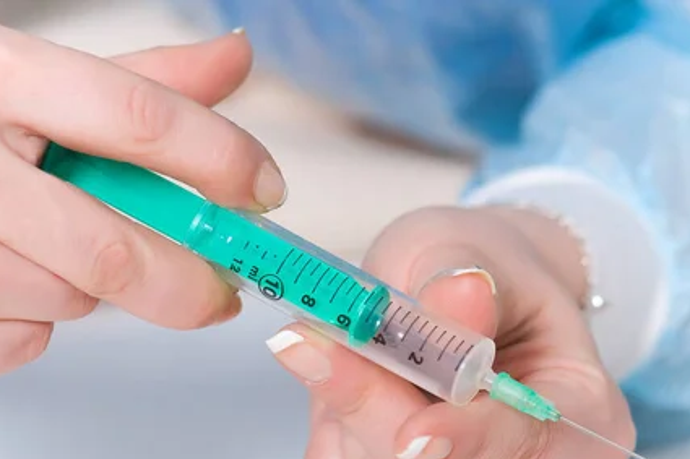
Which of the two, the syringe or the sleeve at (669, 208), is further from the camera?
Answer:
The sleeve.
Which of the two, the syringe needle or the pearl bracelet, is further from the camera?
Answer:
The pearl bracelet.
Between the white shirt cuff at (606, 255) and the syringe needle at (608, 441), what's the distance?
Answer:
Roughly 11.4cm.
